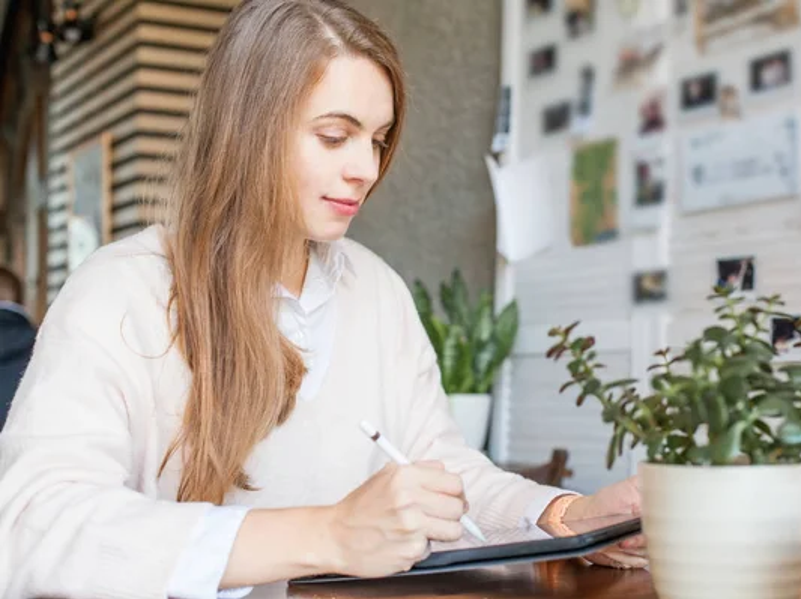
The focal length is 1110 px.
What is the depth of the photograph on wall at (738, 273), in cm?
263.3
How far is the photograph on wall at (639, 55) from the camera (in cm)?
295.9
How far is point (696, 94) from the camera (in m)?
2.771
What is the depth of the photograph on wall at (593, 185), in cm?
308.0
